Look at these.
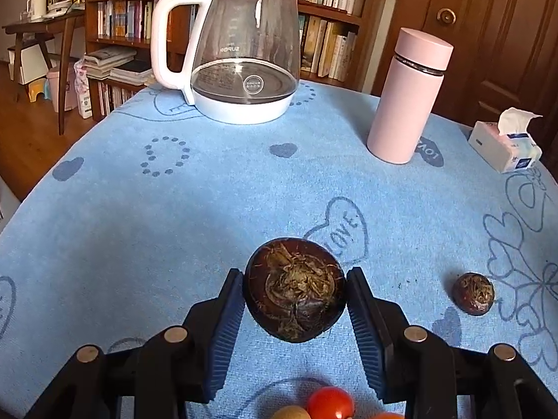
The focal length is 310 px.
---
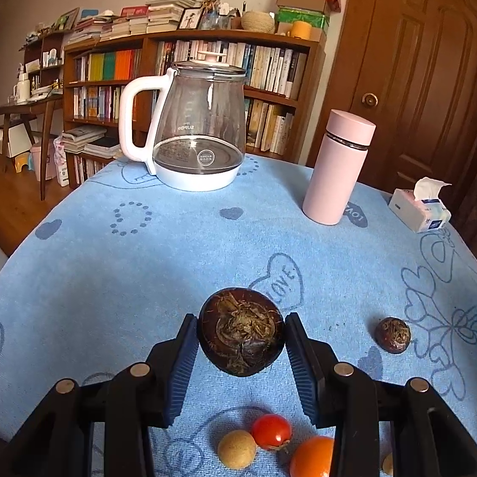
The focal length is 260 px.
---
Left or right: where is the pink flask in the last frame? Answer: Right.
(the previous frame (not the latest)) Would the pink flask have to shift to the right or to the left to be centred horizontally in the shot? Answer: Left.
